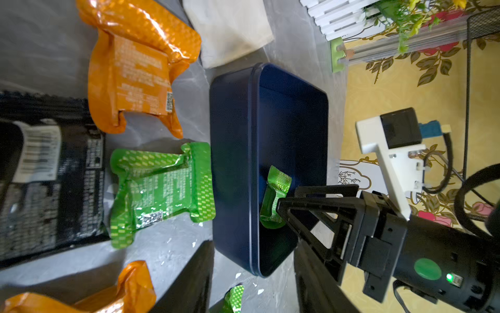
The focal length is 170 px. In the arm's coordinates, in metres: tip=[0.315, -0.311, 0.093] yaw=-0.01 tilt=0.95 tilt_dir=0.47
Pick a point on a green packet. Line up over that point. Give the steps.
Green packet: pixel (164, 181)
Going straight down, the gripper lands at: (183, 215)
Gap right in the image ≈ -0.011 m
Gap up in the image ≈ 0.027 m
Image right, in the arm's axes = (cos(yaw), sin(yaw)) = (cos(-0.01), sin(-0.01)) = (1.000, -0.010)
Image up, in the arm's axes = (-sin(yaw), cos(yaw)) = (0.010, 1.000)
Move = gap right × image right + gap up × image up = -0.011 × (1.000, -0.010) + 0.027 × (0.010, 1.000) = (-0.011, 0.027) m
Target = tip + move = (0.315, -0.311) + (-0.011, 0.027) = (0.304, -0.284) m
Distance to move = √((-0.011)² + 0.027²) = 0.029 m
Lined up before the move (within 0.02 m)? 0.029 ≥ 0.02, so no
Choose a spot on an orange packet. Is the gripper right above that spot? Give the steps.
Orange packet: pixel (146, 48)
Going straight down, the gripper lands at: (183, 215)
Gap right in the image ≈ -0.019 m
Gap up in the image ≈ 0.114 m
Image right, in the arm's axes = (cos(yaw), sin(yaw)) = (cos(-0.01), sin(-0.01)) = (1.000, -0.010)
Image up, in the arm's axes = (-sin(yaw), cos(yaw)) = (0.010, 1.000)
Move = gap right × image right + gap up × image up = -0.019 × (1.000, -0.010) + 0.114 × (0.010, 1.000) = (-0.018, 0.114) m
Target = tip + move = (0.315, -0.311) + (-0.018, 0.114) = (0.297, -0.197) m
Distance to move = √((-0.018)² + 0.114²) = 0.115 m
Lined up (within 0.02 m)? 0.115 ≥ 0.02, so no
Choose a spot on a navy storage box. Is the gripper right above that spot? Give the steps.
Navy storage box: pixel (268, 109)
Going straight down, the gripper lands at: (183, 215)
Gap right in the image ≈ 0.140 m
Gap up in the image ≈ 0.094 m
Image right, in the arm's axes = (cos(yaw), sin(yaw)) = (cos(-0.01), sin(-0.01)) = (1.000, -0.010)
Image up, in the arm's axes = (-sin(yaw), cos(yaw)) = (0.010, 1.000)
Move = gap right × image right + gap up × image up = 0.140 × (1.000, -0.010) + 0.094 × (0.010, 1.000) = (0.141, 0.093) m
Target = tip + move = (0.315, -0.311) + (0.141, 0.093) = (0.456, -0.218) m
Distance to move = √(0.141² + 0.093²) = 0.169 m
Lined up (within 0.02 m)? 0.169 ≥ 0.02, so no
